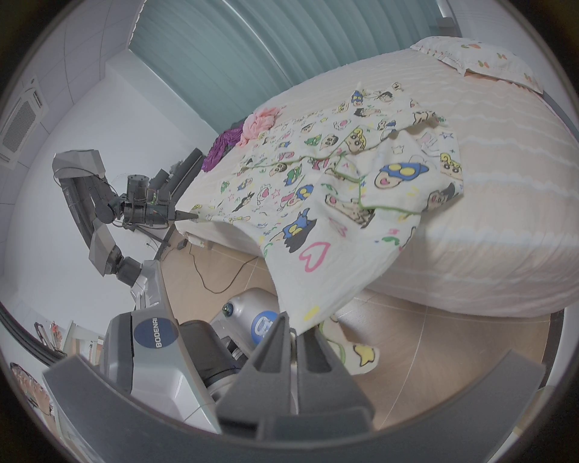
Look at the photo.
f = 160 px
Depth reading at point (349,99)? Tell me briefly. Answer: 0.350 meters.
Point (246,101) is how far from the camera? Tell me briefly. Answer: Roughly 1.647 meters.
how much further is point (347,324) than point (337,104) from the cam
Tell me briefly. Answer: Around 0.098 meters deeper.
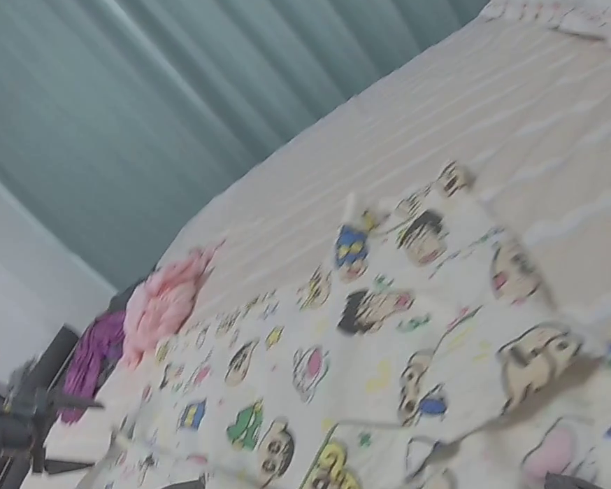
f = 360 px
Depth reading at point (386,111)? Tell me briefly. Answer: 0.822 meters.
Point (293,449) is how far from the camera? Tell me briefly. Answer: Roughly 0.253 meters.
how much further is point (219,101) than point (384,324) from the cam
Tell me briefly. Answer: Around 1.327 meters deeper.
